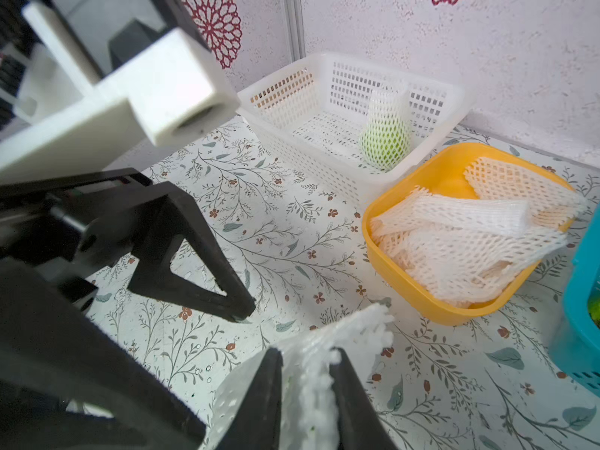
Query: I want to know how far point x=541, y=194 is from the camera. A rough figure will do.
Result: 280 millimeters
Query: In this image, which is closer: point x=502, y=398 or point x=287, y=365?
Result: point x=287, y=365
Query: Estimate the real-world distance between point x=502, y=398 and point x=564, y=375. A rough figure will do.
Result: 68 millimeters
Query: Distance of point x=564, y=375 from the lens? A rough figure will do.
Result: 245 millimeters
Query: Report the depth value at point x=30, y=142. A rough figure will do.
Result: 75 millimeters
